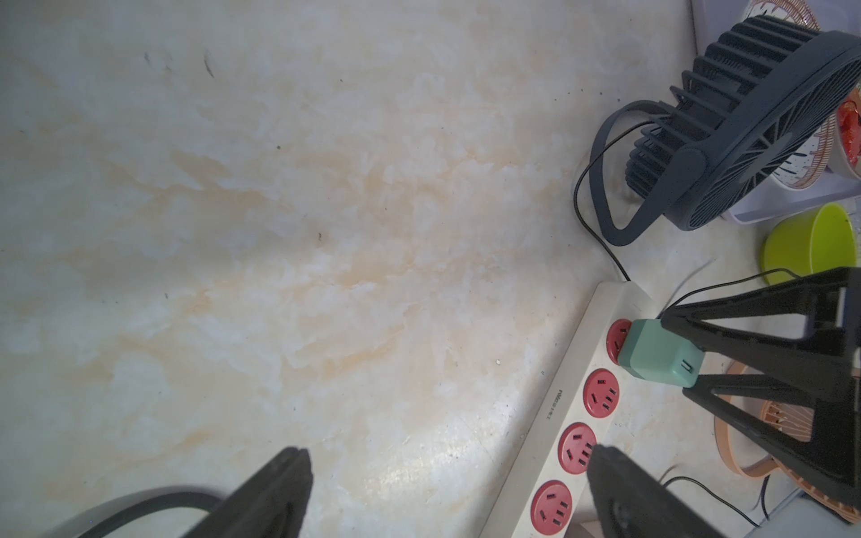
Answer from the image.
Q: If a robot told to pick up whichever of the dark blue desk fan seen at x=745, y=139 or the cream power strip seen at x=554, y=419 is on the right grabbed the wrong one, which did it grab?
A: the cream power strip
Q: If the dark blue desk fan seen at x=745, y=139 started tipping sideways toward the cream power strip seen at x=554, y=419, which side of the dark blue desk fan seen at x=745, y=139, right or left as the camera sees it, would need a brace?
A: left
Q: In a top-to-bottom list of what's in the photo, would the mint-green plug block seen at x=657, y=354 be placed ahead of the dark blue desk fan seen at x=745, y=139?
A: no
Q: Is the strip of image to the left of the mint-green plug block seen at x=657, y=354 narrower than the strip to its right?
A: no
